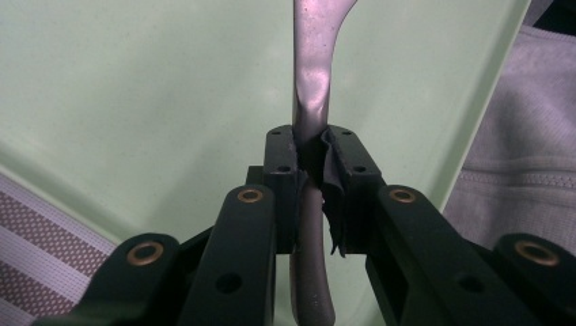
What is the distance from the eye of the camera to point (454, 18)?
0.222 m

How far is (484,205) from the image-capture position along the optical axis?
216mm

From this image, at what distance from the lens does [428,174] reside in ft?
0.612

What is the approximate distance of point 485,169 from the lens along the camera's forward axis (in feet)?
0.730

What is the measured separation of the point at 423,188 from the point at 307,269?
0.118m

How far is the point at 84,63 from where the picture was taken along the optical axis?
14.6cm

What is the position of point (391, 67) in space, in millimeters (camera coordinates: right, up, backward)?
(70, 64, -196)

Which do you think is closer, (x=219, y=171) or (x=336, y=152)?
(x=336, y=152)

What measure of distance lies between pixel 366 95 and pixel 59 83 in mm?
166

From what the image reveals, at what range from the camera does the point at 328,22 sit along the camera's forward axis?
91 mm

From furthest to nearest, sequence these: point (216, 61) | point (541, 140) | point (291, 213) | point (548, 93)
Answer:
point (548, 93) → point (541, 140) → point (216, 61) → point (291, 213)

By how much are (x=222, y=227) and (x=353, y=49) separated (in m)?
0.164

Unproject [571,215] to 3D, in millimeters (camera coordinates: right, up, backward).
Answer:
(157, -29, -161)

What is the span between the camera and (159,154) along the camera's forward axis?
0.480ft

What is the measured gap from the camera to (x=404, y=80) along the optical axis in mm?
196

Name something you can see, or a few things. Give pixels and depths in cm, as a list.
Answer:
- sleeve (516, 169): 19.8 cm
- tray (136, 102): 14.9 cm

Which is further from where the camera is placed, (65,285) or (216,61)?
(216,61)

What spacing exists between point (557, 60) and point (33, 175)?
395mm
